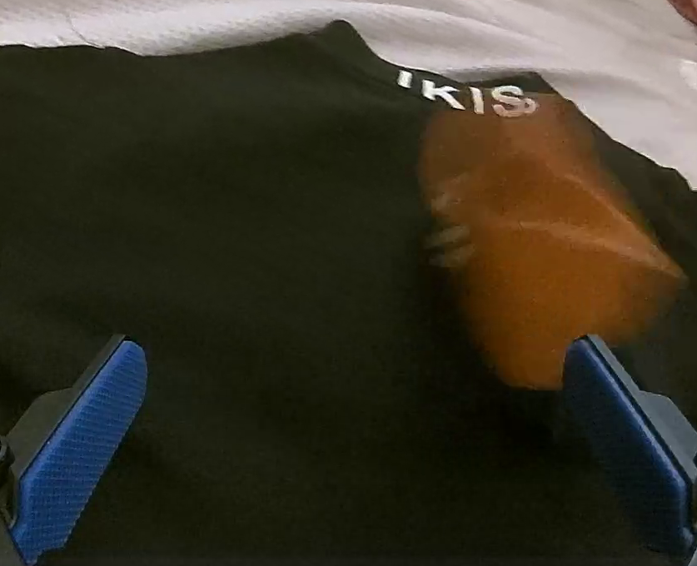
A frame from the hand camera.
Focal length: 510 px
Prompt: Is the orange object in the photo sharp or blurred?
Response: The orange object is blurred.

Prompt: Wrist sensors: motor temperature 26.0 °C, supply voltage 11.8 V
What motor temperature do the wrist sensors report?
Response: The motor temperature is 26.0 °C.

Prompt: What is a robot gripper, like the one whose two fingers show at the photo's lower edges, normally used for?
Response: Grasping and holding objects

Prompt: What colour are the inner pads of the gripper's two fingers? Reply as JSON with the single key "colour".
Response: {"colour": "blue"}

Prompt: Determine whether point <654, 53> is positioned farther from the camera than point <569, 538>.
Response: yep

